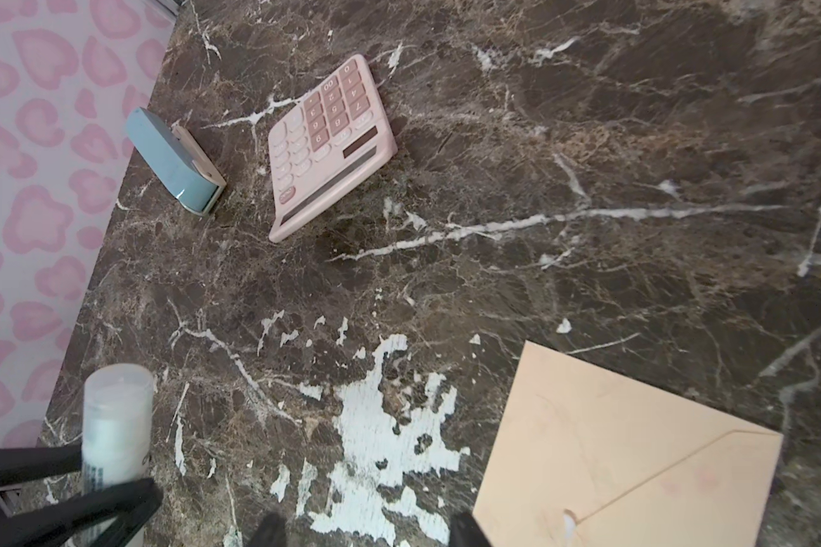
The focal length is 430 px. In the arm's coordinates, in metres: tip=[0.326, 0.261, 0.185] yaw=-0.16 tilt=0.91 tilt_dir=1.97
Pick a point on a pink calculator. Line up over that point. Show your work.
Pink calculator: at (331, 139)
Where the gripper would land: (539, 427)
Gap right in the picture ≈ -0.143 m
Gap up in the picture ≈ 0.206 m
Picture right, in the arm's axes = (cos(yaw), sin(yaw)) = (cos(-0.16), sin(-0.16)) = (0.987, -0.159)
Picture up, in the arm's axes = (-sin(yaw), cos(yaw)) = (0.159, 0.987)
Move = gap right × picture right + gap up × picture up = -0.143 × (0.987, -0.159) + 0.206 × (0.159, 0.987) = (-0.108, 0.226) m
Goal = tip + move = (0.326, 0.261) + (-0.108, 0.226) = (0.218, 0.487) m
Length of the move = √((-0.108)² + 0.226²) = 0.250 m
Lined up already (within 0.02 m)? 0.250 ≥ 0.02, so no
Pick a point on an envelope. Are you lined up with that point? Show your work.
Envelope: at (622, 496)
Where the gripper would land: (539, 427)
Gap right in the picture ≈ 0.036 m
Gap up in the picture ≈ -0.028 m
Picture right, in the arm's axes = (cos(yaw), sin(yaw)) = (cos(-0.16), sin(-0.16)) = (0.987, -0.159)
Picture up, in the arm's axes = (-sin(yaw), cos(yaw)) = (0.159, 0.987)
Move = gap right × picture right + gap up × picture up = 0.036 × (0.987, -0.159) + (-0.028) × (0.159, 0.987) = (0.031, -0.033) m
Goal = tip + move = (0.326, 0.261) + (0.031, -0.033) = (0.357, 0.228) m
Length of the move = √(0.031² + (-0.033)²) = 0.045 m
Lined up (within 0.02 m)? 0.045 ≥ 0.02, so no
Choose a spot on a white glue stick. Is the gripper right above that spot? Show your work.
White glue stick: at (120, 388)
Where the gripper would land: (539, 427)
Gap right in the picture ≈ -0.125 m
Gap up in the picture ≈ 0.021 m
Picture right, in the arm's axes = (cos(yaw), sin(yaw)) = (cos(-0.16), sin(-0.16)) = (0.987, -0.159)
Picture up, in the arm's axes = (-sin(yaw), cos(yaw)) = (0.159, 0.987)
Move = gap right × picture right + gap up × picture up = -0.125 × (0.987, -0.159) + 0.021 × (0.159, 0.987) = (-0.120, 0.041) m
Goal = tip + move = (0.326, 0.261) + (-0.120, 0.041) = (0.206, 0.302) m
Length of the move = √((-0.120)² + 0.041²) = 0.127 m
Lined up (within 0.02 m)? 0.127 ≥ 0.02, so no
